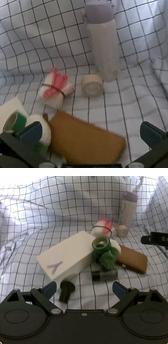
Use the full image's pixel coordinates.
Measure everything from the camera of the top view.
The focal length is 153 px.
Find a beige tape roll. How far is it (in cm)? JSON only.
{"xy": [92, 86], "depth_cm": 31.7}
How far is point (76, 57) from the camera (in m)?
0.401
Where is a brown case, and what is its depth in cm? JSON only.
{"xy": [86, 143], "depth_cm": 22.8}
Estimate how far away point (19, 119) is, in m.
0.207
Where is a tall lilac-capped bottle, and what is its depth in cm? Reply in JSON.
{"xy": [103, 41], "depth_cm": 30.6}
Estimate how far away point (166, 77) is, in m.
0.293
